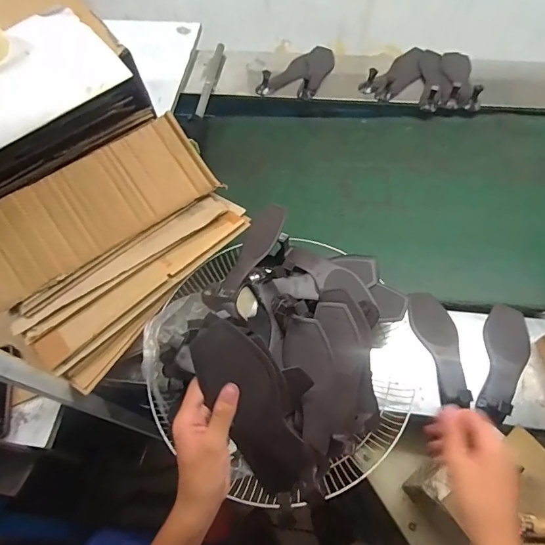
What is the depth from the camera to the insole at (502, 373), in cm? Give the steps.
Edge pixels: (510, 306), (497, 426)
Physical size parallel to the image plane: about 20.9 cm
Size in the image = sqrt((510 - 497)^2 + (426 - 306)^2) = 121 px
Focal length: about 390 px
Distance from the camera = focal length * physical size / size in the image = 390 * 20.9 / 121 = 67.4 cm
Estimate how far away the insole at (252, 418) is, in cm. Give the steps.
Edge pixels: (201, 328), (303, 476)
Physical size parallel to the image plane: about 19.6 cm
Size in the image = sqrt((303 - 201)^2 + (476 - 328)^2) = 180 px
Distance from the camera = focal length * physical size / size in the image = 390 * 19.6 / 180 = 42.5 cm
